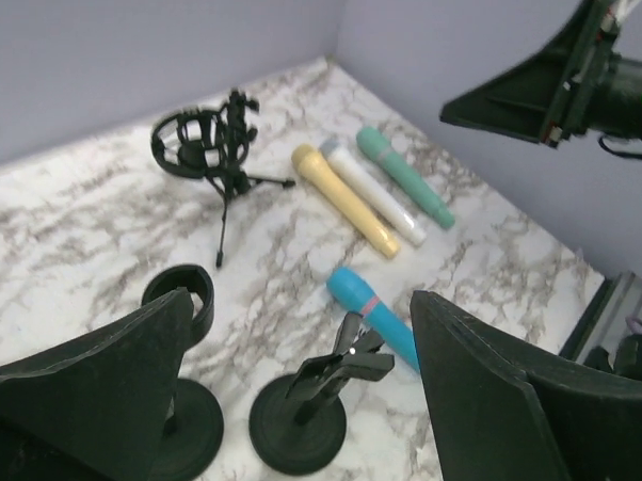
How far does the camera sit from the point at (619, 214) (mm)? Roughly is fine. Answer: Roughly 710 mm from the viewpoint.
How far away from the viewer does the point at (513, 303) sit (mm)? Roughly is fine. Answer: Approximately 646 mm.
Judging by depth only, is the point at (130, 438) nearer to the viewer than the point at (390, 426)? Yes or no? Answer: yes
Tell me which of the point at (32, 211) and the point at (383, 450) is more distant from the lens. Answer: The point at (32, 211) is deeper.
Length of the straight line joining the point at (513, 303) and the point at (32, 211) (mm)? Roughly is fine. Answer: Straight line: 702 mm.
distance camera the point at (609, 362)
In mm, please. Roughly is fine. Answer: It's 618 mm away.
